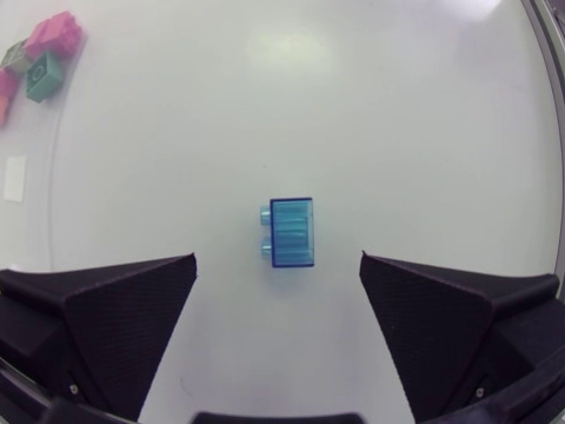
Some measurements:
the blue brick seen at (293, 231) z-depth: 11.8 cm
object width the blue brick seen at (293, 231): 1.9 cm
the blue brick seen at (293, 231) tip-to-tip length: 3.0 cm
